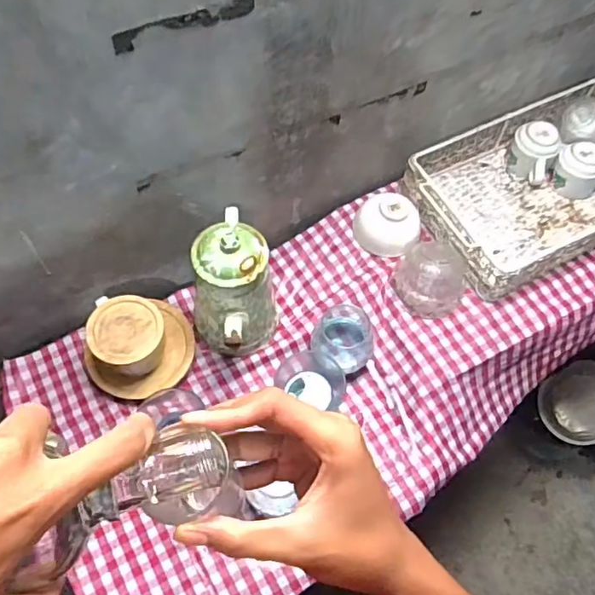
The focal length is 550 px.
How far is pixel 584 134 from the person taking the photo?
3.207ft

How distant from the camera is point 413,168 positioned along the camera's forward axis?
0.905 m

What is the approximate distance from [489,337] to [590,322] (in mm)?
203

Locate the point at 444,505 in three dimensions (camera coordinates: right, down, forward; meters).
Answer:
(0.379, 0.537, 1.387)

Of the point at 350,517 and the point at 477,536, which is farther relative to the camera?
the point at 477,536

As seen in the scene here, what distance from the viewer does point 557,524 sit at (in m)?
1.452

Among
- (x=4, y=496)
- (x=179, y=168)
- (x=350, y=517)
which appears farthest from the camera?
(x=179, y=168)

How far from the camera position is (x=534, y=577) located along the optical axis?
1378 millimetres

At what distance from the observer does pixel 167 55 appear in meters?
0.579

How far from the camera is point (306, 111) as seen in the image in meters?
0.749

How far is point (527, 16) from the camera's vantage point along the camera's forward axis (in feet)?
2.663

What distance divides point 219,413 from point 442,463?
59.1cm

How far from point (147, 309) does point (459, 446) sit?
0.495 metres

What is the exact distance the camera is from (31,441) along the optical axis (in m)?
0.211

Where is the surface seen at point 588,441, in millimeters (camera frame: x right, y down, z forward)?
(718, 359, 1337)

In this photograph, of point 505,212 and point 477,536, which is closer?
point 505,212

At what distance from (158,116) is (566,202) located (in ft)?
2.319

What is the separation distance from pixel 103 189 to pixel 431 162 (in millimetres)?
559

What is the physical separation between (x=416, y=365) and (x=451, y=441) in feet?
0.402

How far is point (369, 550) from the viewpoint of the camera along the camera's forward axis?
0.274 metres

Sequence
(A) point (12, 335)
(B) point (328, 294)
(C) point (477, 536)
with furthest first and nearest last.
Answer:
(C) point (477, 536)
(B) point (328, 294)
(A) point (12, 335)

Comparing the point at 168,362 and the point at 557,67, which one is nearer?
the point at 168,362

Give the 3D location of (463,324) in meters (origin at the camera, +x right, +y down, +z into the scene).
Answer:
(0.257, 0.044, 0.851)
